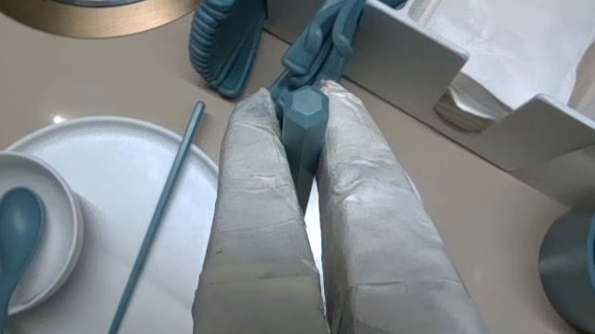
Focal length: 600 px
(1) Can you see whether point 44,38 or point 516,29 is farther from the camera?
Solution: point 44,38
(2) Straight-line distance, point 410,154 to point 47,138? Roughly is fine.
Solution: 29 cm
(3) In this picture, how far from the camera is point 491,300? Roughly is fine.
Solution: 47 cm
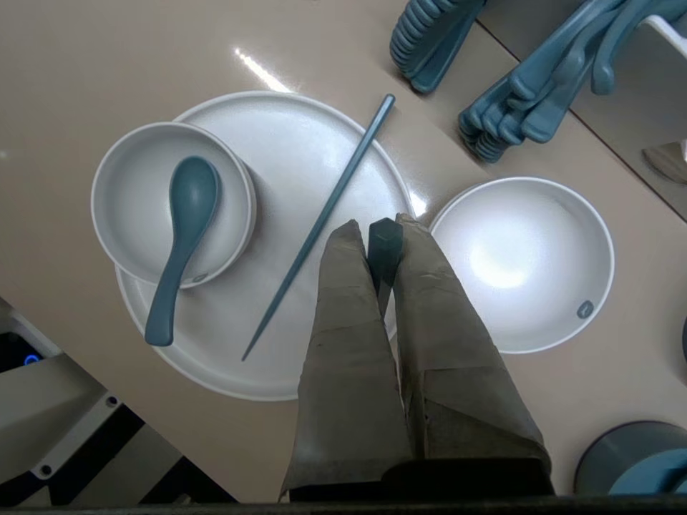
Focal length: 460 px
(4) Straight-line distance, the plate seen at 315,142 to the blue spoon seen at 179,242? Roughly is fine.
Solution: 13 cm
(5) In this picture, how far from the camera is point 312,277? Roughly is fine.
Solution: 37 cm
